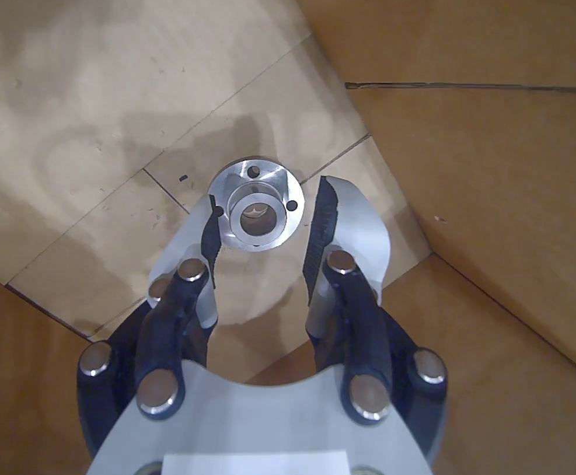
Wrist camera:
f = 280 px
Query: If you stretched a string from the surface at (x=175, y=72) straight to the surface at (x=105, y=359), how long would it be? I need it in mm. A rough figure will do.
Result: 118
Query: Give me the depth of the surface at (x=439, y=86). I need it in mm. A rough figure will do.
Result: 85
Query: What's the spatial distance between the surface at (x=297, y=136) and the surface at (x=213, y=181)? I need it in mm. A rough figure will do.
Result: 51
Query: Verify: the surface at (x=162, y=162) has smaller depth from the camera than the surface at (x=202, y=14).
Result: no
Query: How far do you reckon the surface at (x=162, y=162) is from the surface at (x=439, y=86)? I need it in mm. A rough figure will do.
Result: 126
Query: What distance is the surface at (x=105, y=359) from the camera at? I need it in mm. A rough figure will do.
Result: 69
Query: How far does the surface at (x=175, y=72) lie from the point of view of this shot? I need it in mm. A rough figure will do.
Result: 119
